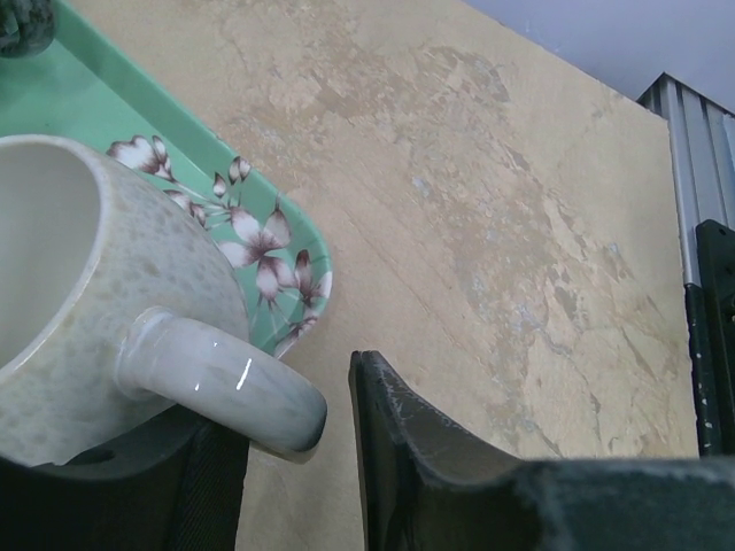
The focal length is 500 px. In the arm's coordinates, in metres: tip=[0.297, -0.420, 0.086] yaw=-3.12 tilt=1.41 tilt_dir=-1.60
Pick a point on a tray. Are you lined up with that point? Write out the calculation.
Tray: at (75, 92)
Going straight down, the gripper lands at: (269, 428)
Offset right in the image ≈ -0.116 m
Offset up in the image ≈ 0.160 m
Image right, in the arm's axes = (cos(yaw), sin(yaw)) = (cos(-3.12), sin(-3.12)) = (-1.000, -0.022)
Image up, in the arm's axes = (-sin(yaw), cos(yaw)) = (0.022, -1.000)
Move = offset right * image right + offset up * image up = -0.116 * (-1.000, -0.022) + 0.160 * (0.022, -1.000) = (0.120, -0.157) m
Goal = tip + move = (0.297, -0.420) + (0.120, -0.157) = (0.417, -0.577) m
Distance to move = sqrt(0.120^2 + (-0.157)^2) = 0.198 m
Lined up (within 0.02 m)? 0.198 >= 0.02, so no
